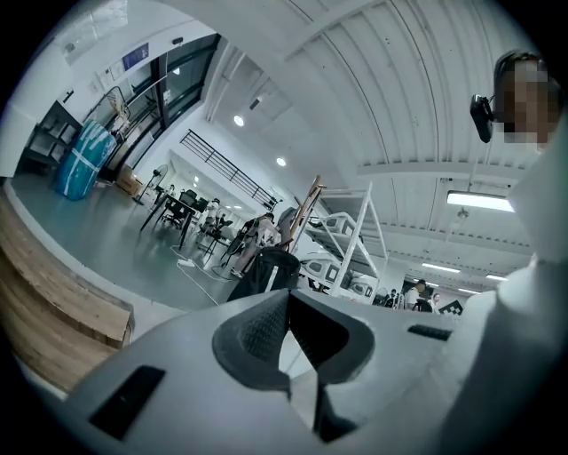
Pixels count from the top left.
the bag at [266, 270] distance to camera:
0.72 m.
line length the bag at [266, 270] to the spot at pixel [396, 125]:
2.05 m.
estimated 3D distance, the spot at pixel [366, 269] to the spot at pixel [261, 265]:
1.78 m.
the spot at pixel [366, 269] range from camera:
1.77 m.
farther from camera (the spot at pixel [385, 211] vs the spot at pixel [382, 195]):
The spot at pixel [385, 211].
the spot at pixel [396, 223] camera depth:
2.74 m.
